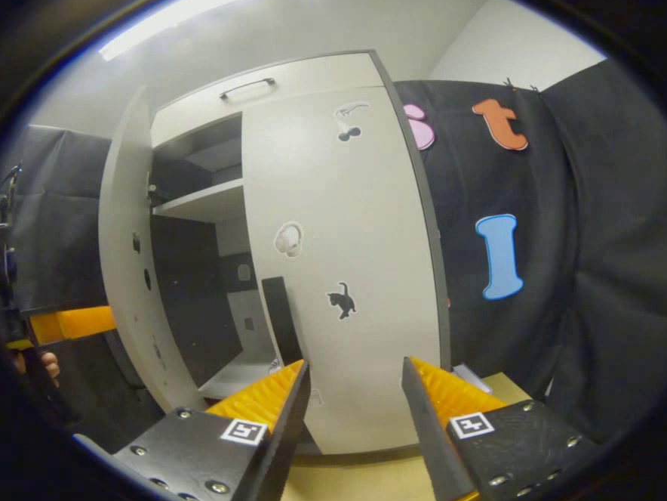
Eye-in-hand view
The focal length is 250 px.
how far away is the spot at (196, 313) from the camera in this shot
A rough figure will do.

Approximately 50 centimetres

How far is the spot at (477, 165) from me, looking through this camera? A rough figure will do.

Approximately 62 centimetres

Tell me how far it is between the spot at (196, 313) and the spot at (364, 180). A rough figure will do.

Approximately 49 centimetres

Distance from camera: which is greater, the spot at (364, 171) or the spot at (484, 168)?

The spot at (484, 168)

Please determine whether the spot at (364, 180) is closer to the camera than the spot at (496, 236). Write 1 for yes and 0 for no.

1

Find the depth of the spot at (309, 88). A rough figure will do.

Approximately 34 centimetres

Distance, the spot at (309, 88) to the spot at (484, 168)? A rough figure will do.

Approximately 58 centimetres

